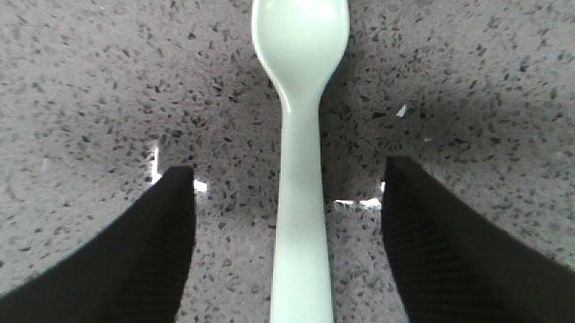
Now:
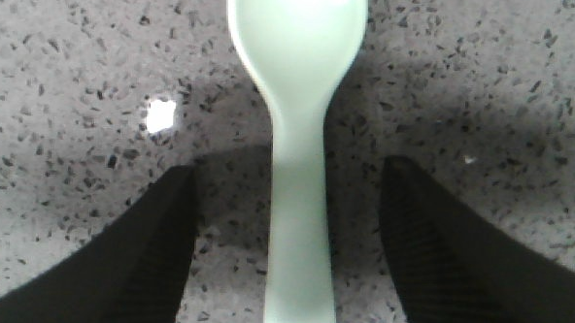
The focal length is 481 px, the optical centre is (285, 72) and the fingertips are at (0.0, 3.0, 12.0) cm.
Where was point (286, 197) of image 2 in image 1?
[290, 171]
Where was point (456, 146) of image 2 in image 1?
[416, 129]
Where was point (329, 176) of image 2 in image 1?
[323, 151]
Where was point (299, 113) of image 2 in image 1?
[301, 100]
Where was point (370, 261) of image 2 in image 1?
[355, 219]
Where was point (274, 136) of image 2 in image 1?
[283, 118]
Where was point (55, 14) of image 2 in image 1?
[129, 31]
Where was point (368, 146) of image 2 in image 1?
[352, 129]
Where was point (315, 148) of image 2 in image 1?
[312, 128]
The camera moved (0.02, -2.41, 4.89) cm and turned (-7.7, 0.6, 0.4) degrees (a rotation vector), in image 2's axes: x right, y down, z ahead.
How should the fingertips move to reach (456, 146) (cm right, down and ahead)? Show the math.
In image 1: (416, 129)
Lens distortion: small
With the camera's turn undone = (416, 129) rotated by (7.7, -0.6, -0.4) degrees = (410, 63)
Shift in y = 63 - 146 = -83 px
Pixels from centre = 63 - 72 = -9 px
Depth = (focal length * move down - pixels from centre * move ahead) / shift = (481 * (-2.41) - (-9) * 4.89) / (-83) = (-1159.21 - (-44.01)) / (-83) = -1115.2 / (-83) = 13.4 cm
Right of the camera = (x - centre x) * depth / focal length = (456 - 285) * 13.4 / 481 = 4.8 cm
Down from the camera = (y - centre y) * depth / focal length = (146 - 72) * 13.4 / 481 = 2.1 cm
From the fingertips = (right, down, depth) - fingertips = (4.8, 2.1, 13.4) - (0.0, 3.0, 12.0) = (4.8, -0.9, 1.4) cm
Would the fingertips close on that exact spot? no
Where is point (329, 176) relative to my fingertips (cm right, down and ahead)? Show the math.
In image 1: (323, 151)
Lens distortion: small
With the camera's turn undone = (323, 151) rotated by (7.7, -0.6, -0.4) degrees = (318, 85)
Shift in y = 85 - 176 = -91 px
Pixels from centre = 85 - 72 = 13 px
Depth = (focal length * move down - pixels from centre * move ahead) / shift = (481 * (-2.41) - 13 * 4.89) / (-91) = (-1159.21 - 63.57) / (-91) = -1222.78 / (-91) = 13.4 cm
Right of the camera = (x - centre x) * depth / focal length = (329 - 285) * 13.4 / 481 = 1.2 cm
Down from the camera = (y - centre y) * depth / focal length = (176 - 72) * 13.4 / 481 = 2.9 cm
From the fingertips = (right, down, depth) - fingertips = (1.2, 2.9, 13.4) - (0.0, 3.0, 12.0) = (1.2, -0.1, 1.4) cm
Would the fingertips close on that exact spot? maybe
